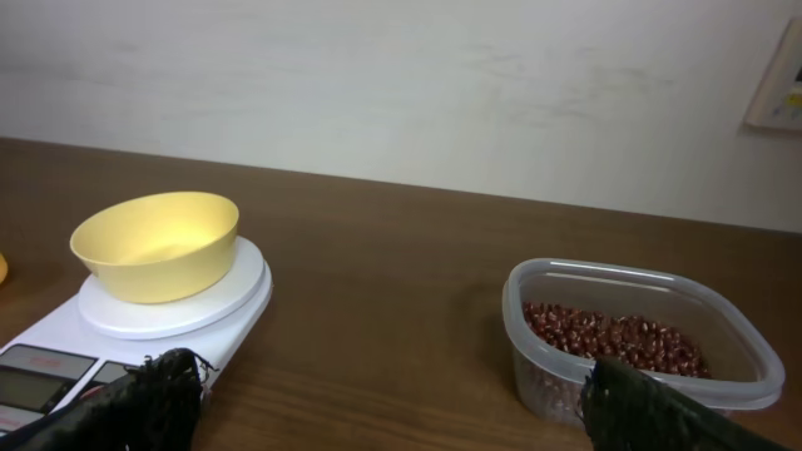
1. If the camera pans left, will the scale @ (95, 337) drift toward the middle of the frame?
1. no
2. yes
2.
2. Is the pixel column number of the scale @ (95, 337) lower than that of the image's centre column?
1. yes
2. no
1.
